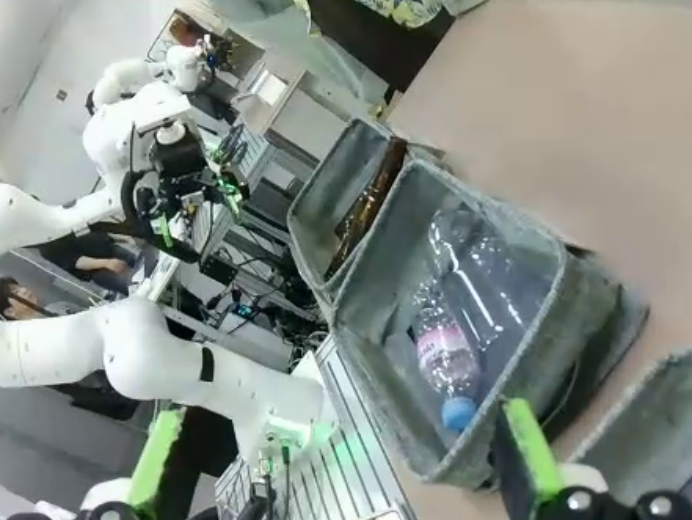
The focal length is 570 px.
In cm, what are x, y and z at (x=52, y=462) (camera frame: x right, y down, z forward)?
(-203.0, 141.5, 339.0)

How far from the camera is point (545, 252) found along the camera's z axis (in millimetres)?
406

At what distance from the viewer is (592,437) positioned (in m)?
0.31

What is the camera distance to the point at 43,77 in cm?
433.9

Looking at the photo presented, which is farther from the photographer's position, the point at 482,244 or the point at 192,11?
the point at 192,11

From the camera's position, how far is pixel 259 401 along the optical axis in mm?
942

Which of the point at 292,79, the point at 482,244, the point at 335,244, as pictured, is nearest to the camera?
the point at 482,244

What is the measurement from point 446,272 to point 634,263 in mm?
202

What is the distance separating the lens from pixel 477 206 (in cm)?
49.3

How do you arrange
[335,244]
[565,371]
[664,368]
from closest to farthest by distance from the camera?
[664,368] → [565,371] → [335,244]

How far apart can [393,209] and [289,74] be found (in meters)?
1.67

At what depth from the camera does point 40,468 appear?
3268mm

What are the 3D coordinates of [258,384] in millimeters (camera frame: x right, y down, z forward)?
(-151, 214, 951)

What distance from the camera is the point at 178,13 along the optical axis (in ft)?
14.89

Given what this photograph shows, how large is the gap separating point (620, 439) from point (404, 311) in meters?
0.35

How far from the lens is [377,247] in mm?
640

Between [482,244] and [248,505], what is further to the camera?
[248,505]

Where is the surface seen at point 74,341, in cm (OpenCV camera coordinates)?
(-42.9, 13.0, 81.9)

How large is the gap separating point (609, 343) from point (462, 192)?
19.4cm

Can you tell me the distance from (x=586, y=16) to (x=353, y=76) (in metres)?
0.64

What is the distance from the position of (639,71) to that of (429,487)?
484mm

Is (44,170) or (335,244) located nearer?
(335,244)

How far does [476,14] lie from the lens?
91.5 centimetres
